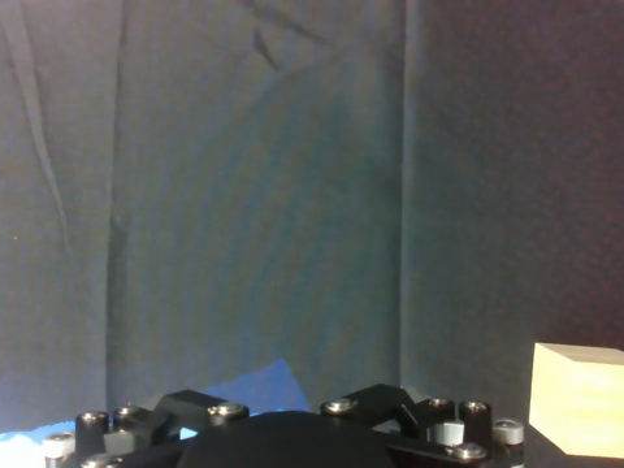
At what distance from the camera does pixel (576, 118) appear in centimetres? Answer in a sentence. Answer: The photo places pixel (576, 118) at a depth of 43.3cm.
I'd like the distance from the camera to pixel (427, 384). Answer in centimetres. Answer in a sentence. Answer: The range from the camera to pixel (427, 384) is 43.1cm.
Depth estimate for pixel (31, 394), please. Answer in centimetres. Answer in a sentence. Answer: From the viewpoint of this photo, pixel (31, 394) is 41.9cm away.
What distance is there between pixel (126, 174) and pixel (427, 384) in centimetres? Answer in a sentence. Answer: Between pixel (126, 174) and pixel (427, 384), the distance is 26.5cm.
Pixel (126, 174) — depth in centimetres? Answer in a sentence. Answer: The z-distance from the camera to pixel (126, 174) is 42.0cm.
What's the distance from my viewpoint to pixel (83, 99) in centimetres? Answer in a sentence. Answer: The depth at pixel (83, 99) is 41.9cm.
